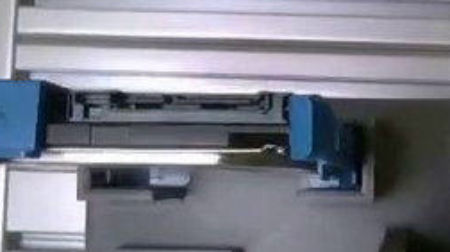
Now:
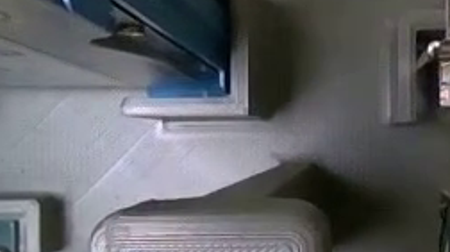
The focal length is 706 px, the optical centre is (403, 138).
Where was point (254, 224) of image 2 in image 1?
out of view
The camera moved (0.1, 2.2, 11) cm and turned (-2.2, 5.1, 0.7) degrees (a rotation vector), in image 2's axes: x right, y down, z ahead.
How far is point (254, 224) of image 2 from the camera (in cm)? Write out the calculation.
Same point in image 1: out of view, so can't triangulate
Estimated depth ≈ 8.5 cm
